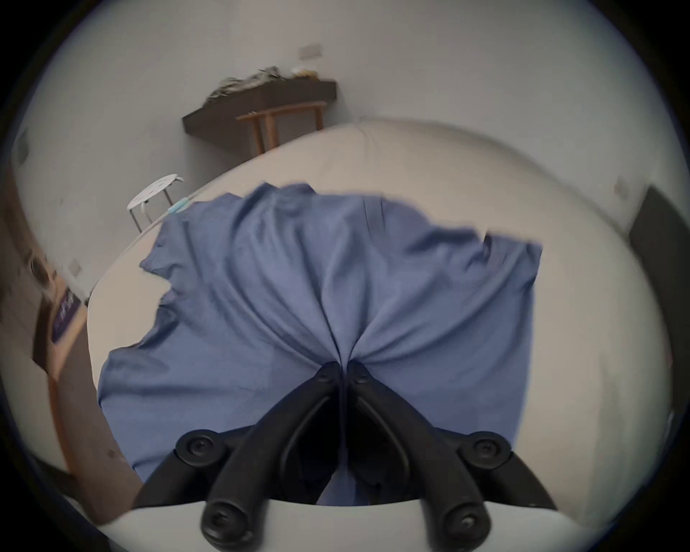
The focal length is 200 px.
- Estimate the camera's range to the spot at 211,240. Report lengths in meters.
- ~0.210 meters
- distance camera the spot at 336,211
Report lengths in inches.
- ~8.5 inches
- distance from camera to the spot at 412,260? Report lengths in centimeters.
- ~17.7 centimeters
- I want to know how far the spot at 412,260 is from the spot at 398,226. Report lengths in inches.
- ~1.7 inches
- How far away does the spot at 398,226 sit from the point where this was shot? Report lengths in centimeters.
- ~19.8 centimeters
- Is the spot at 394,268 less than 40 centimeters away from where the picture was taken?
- yes
